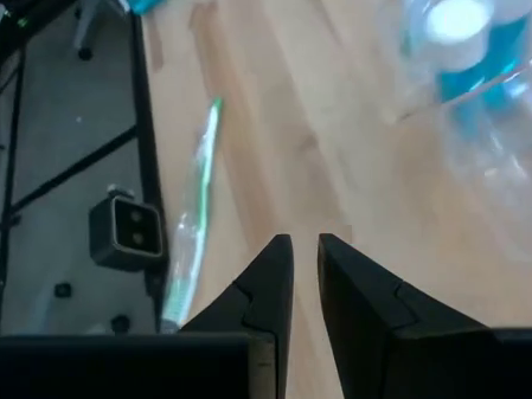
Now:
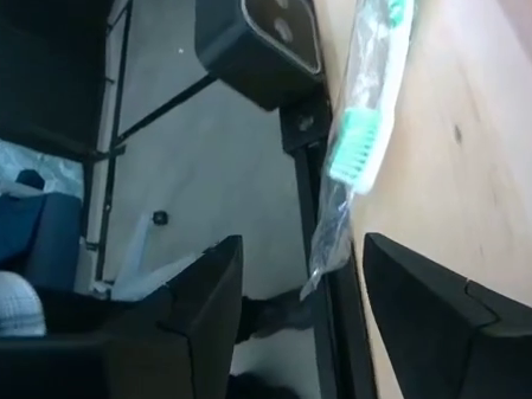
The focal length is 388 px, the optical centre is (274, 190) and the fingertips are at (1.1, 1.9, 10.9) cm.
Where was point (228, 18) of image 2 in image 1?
[106, 240]
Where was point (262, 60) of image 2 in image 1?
[128, 258]
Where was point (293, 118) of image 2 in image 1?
[151, 276]
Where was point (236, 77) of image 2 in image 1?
[114, 264]
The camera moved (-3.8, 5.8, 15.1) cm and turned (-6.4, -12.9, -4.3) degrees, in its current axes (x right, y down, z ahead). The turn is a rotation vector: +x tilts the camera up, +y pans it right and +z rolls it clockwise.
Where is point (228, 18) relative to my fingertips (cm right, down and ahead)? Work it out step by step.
Match in image 1: (106, 240)
Lens distortion: small
Corrected for the turn = (106, 240) rotated by (6.4, 12.9, 4.3) degrees = (201, 186)
Disparity in y = 186 - 18 = 168 px
Pixels from centre = 186 - 190 = -4 px
Depth = (focal length * move down - pixels from centre * move ahead) / disparity = (388 * 5.8 - (-4) * 15.1) / 168 = (2250.4 - (-60.4)) / 168 = 2310.8 / 168 = 13.8 cm
Right of the camera = (x - centre x) * depth / focal length = (228 - 274) * 13.8 / 388 = -1.6 cm
Down from the camera = (y - centre y) * depth / focal length = (18 - 190) * 13.8 / 388 = -6.1 cm
From the fingertips = (right, down, depth) - fingertips = (-1.6, -6.1, 13.8) - (1.1, 1.9, 10.9) = (-2.7, -8.0, 2.9) cm
Would the fingertips close on that exact spot? no
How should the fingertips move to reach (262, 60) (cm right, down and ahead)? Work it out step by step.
Match in image 1: (128, 258)
Lens distortion: small
Corrected for the turn = (128, 258) rotated by (6.4, 12.9, 4.3) degrees = (220, 204)
Disparity in y = 204 - 60 = 144 px
Pixels from centre = 204 - 190 = 14 px
Depth = (focal length * move down - pixels from centre * move ahead) / disparity = (388 * 5.8 - 14 * 15.1) / 144 = (2250.4 - 211.4) / 144 = 2039 / 144 = 14.2 cm
Right of the camera = (x - centre x) * depth / focal length = (262 - 274) * 14.2 / 388 = -0.4 cm
Down from the camera = (y - centre y) * depth / focal length = (60 - 190) * 14.2 / 388 = -4.8 cm
From the fingertips = (right, down, depth) - fingertips = (-0.4, -4.8, 14.2) - (1.1, 1.9, 10.9) = (-1.5, -6.7, 3.3) cm
Would the fingertips close on that exact spot? no
